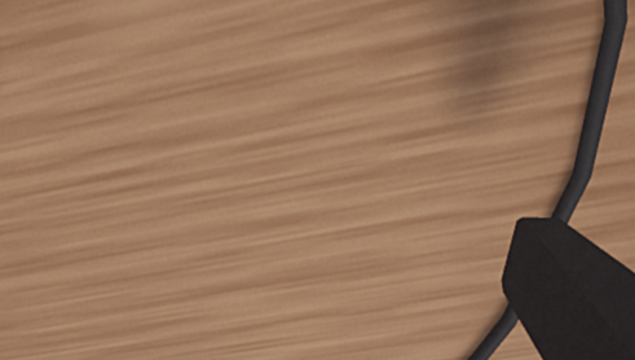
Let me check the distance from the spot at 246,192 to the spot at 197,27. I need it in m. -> About 0.040 metres
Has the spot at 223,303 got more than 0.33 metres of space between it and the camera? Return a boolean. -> False
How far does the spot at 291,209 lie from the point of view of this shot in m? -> About 0.138 metres
